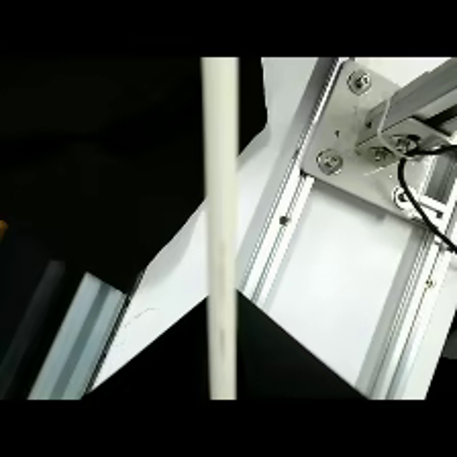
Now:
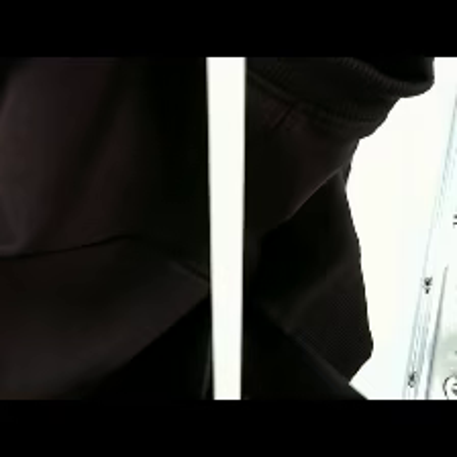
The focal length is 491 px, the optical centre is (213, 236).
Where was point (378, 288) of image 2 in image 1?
[283, 76]
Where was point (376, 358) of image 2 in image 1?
[270, 132]
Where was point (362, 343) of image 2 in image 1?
[254, 112]
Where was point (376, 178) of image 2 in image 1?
out of view
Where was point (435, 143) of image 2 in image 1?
out of view
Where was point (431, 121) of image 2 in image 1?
out of view
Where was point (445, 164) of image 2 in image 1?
out of view
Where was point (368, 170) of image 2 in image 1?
out of view
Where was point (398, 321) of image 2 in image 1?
[296, 106]
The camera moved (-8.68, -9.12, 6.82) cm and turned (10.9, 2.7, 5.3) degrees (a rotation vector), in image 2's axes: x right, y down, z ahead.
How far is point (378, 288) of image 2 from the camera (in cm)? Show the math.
Match in image 1: (283, 76)
Lens distortion: small
Corrected for the turn = (283, 76) rotated by (-10.9, -2.7, -5.3) degrees = (247, 170)
Shift in x = 247 - 378 = -131 px
Pixels from centre = 247 - 213 = 34 px
Depth = (focal length * move right - pixels from centre * move ahead) / shift = (491 * (-8.68) - 34 * 6.82) / (-131) = (-4261.88 - 231.88) / (-131) = -4493.76 / (-131) = 34.3 cm
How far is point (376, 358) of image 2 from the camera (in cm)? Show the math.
Match in image 1: (270, 132)
Lens distortion: small
Corrected for the turn = (270, 132) rotated by (-10.9, -2.7, -5.3) degrees = (240, 223)
Shift in x = 240 - 376 = -136 px
Pixels from centre = 240 - 213 = 27 px
Depth = (focal length * move right - pixels from centre * move ahead) / shift = (491 * (-8.68) - 27 * 6.82) / (-136) = (-4261.88 - 184.14) / (-136) = -4446.02 / (-136) = 32.7 cm
